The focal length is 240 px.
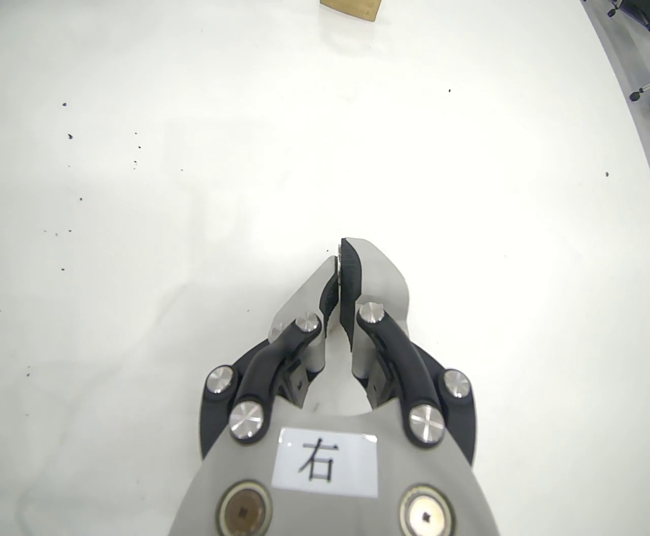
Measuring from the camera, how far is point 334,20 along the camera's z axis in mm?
175

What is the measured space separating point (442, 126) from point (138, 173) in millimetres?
201

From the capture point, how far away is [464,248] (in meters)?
0.160

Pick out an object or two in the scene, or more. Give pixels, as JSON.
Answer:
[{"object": "padlock", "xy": [350, 6]}, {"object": "thin silver key", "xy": [336, 264]}]

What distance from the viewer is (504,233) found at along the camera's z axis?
0.169 meters

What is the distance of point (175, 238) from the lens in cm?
12.9

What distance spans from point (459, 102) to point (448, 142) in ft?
0.129

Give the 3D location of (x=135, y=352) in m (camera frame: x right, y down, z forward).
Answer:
(-0.100, 0.051, 0.116)

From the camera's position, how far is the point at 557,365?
155 millimetres

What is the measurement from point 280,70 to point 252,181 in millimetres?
83

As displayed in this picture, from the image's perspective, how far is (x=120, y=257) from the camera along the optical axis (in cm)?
12.3

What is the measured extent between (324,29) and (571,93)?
0.782ft

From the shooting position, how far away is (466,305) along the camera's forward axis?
0.153m

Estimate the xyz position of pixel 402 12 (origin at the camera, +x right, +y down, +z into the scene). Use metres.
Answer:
(0.058, -0.197, 0.189)

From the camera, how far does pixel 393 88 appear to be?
17.3 cm

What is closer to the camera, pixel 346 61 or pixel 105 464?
pixel 105 464

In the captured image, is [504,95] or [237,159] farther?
[504,95]
